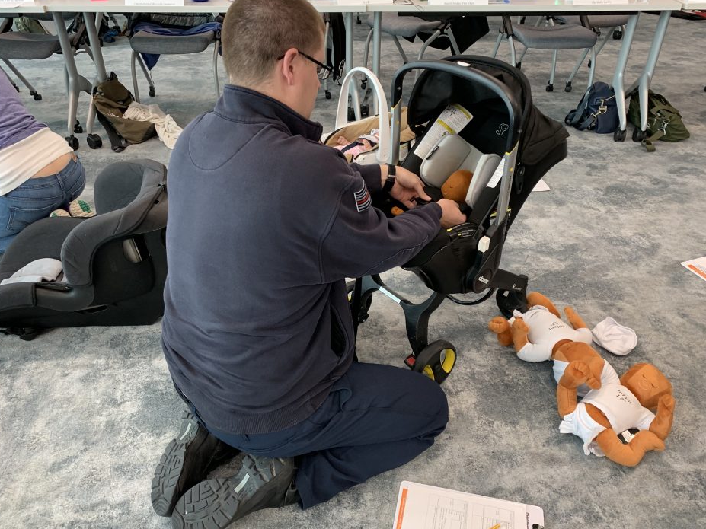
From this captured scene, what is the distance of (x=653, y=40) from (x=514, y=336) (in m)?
2.71

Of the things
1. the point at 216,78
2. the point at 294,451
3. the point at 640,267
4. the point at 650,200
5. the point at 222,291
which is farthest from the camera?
the point at 216,78

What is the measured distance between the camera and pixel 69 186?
8.42 ft

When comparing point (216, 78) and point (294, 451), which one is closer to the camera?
point (294, 451)

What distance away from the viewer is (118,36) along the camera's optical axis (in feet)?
19.8

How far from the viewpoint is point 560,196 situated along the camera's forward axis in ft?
10.2

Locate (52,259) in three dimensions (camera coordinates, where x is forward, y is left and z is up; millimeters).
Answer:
(2237, 1192, 18)

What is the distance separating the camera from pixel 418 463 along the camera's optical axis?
65.9 inches

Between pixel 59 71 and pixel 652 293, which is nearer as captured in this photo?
pixel 652 293

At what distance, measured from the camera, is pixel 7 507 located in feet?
5.09

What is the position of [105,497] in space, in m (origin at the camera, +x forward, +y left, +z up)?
(1.58, 0.70, -0.66)

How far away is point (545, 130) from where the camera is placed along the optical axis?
66.9 inches

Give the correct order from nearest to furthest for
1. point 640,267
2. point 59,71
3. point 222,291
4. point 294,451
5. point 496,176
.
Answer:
1. point 222,291
2. point 294,451
3. point 496,176
4. point 640,267
5. point 59,71

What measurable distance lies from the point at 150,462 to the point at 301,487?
0.50 metres

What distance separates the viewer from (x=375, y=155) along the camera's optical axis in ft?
7.34

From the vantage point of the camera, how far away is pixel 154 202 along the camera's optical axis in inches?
76.2

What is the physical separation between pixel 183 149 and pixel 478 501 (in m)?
1.20

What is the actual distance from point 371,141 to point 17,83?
395 cm

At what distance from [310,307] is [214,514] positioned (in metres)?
0.59

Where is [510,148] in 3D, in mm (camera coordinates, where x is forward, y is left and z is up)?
(1534, -428, 314)

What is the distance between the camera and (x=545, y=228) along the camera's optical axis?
281 centimetres

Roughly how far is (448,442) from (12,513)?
4.10 ft

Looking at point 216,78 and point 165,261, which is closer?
point 165,261
